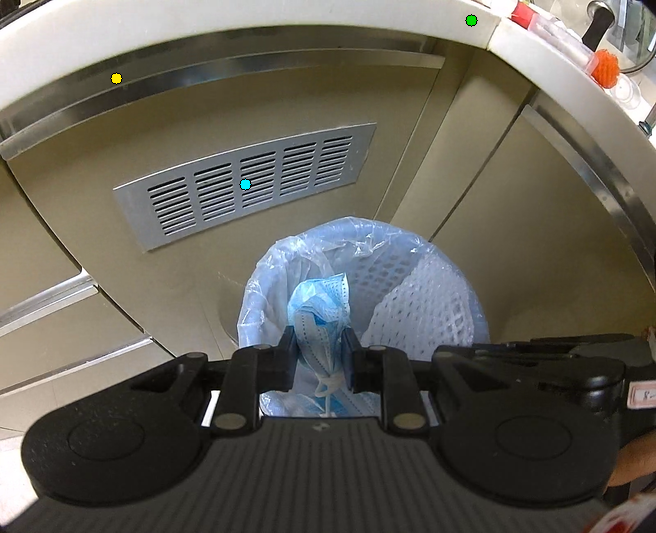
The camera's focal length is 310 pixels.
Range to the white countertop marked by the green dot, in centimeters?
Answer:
around 16 cm
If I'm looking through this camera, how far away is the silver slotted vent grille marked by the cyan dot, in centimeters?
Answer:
around 25 cm
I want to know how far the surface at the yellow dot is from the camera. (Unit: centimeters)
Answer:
around 11 cm
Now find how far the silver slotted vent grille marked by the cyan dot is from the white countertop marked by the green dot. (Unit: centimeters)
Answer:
around 23 cm
